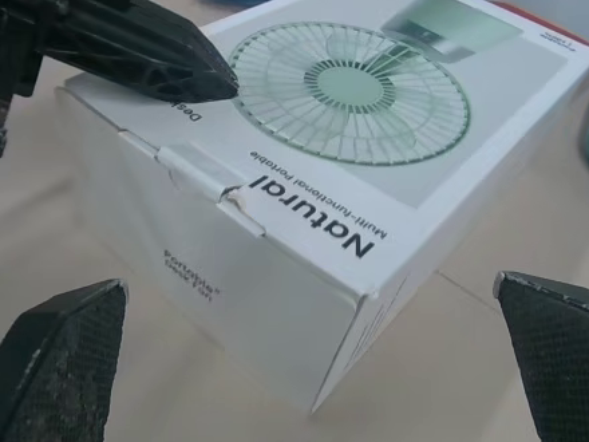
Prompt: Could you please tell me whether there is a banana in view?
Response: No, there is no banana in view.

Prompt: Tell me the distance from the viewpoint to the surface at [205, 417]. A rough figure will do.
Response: approx. 21 cm

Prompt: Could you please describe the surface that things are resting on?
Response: They are resting on a plain, light beige surface.

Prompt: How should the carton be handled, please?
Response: Grip it gently without crushing it.

